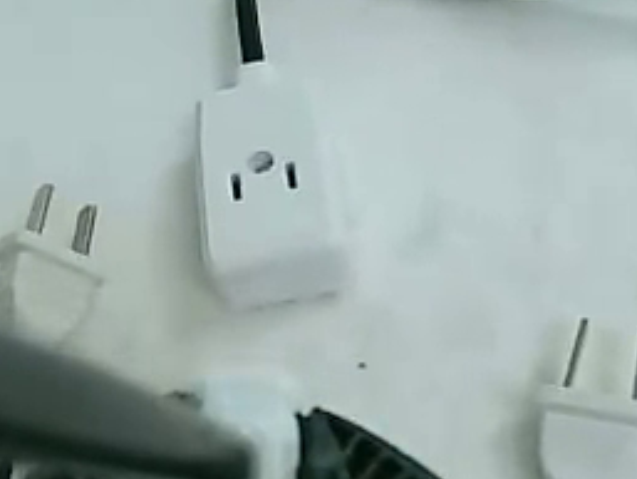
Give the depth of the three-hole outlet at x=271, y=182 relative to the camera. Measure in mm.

234 mm.

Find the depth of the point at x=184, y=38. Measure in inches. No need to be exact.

11 in.

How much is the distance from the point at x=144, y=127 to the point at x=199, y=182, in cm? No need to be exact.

4 cm.

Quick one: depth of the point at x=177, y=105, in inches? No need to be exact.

11 in.

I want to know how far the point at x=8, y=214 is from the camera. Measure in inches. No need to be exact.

10 in.

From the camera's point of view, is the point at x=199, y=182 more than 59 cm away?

No.

